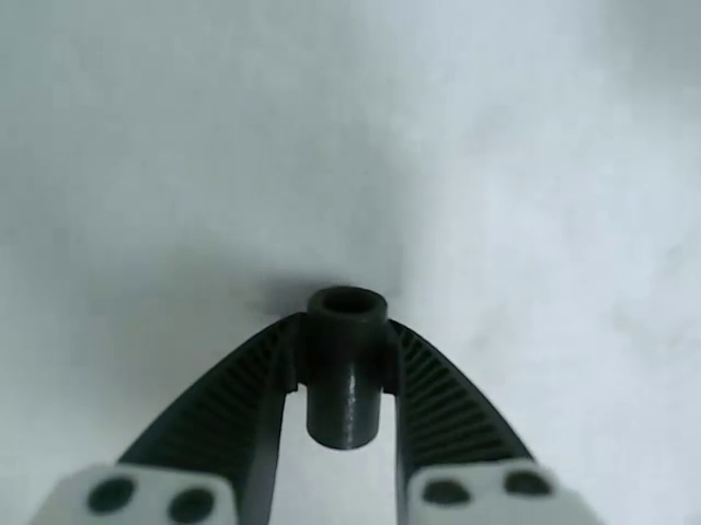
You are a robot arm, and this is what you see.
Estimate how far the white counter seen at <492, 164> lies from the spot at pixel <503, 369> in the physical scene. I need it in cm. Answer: It's about 6.7 centimetres.
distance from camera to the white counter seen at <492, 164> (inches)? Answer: About 5.2 inches.
